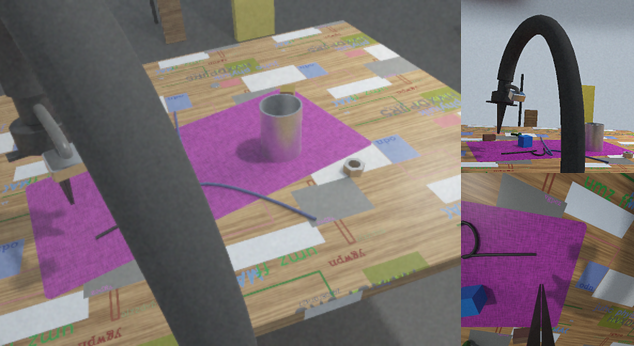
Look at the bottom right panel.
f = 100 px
Prompt: distance from camera to the block seen at <520, 335>?
Response: 25 centimeters

Prompt: Camera-to-surface at <577, 209> range?
Response: 18 centimeters

Prompt: Which one is closer to the lens, the surface at <497, 276> or the surface at <527, 313>, in this image?
Response: the surface at <497, 276>

Prompt: Report the depth value at the surface at <527, 226>.
Response: 17 centimeters

Prompt: Which is closer to where the photo was taken from, the surface at <542, 239> or the surface at <606, 317>?
Response: the surface at <542, 239>

Prompt: distance from camera to the surface at <627, 231>?
Response: 21 centimeters

Prompt: how far between the surface at <606, 317> and the surface at <627, 231>
Response: 25 centimeters

